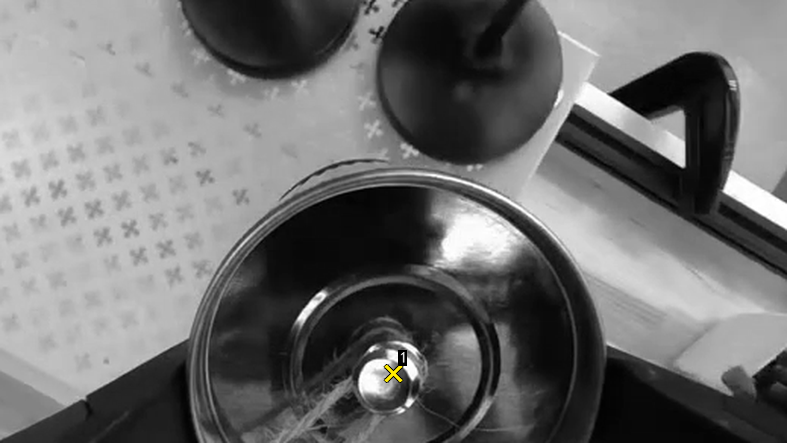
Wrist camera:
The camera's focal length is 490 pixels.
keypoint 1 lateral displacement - 0.3 cm to the left.
